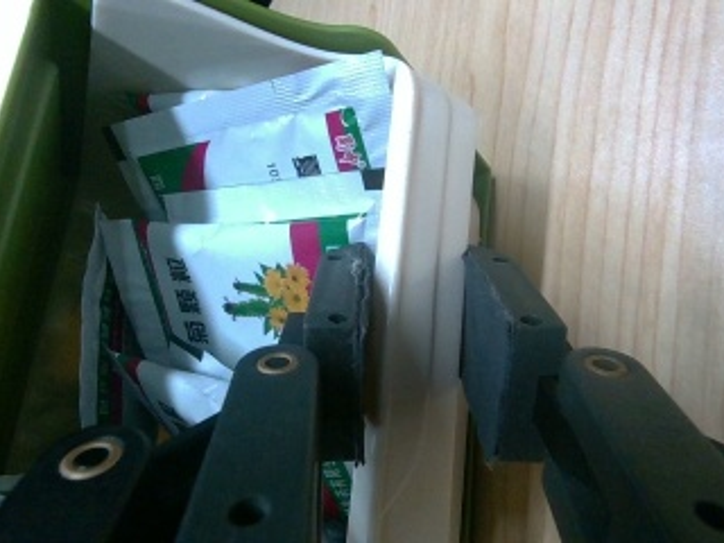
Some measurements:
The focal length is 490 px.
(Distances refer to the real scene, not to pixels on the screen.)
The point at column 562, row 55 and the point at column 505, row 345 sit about 11.2 cm from each other.
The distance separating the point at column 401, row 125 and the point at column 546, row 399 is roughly 5.3 cm.
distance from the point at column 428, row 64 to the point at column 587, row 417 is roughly 18.5 cm
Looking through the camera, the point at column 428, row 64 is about 21.1 cm away.
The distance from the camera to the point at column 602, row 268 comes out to 12.2 cm.
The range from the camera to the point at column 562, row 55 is 14.7 cm.
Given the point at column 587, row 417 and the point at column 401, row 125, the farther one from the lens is the point at column 401, row 125.
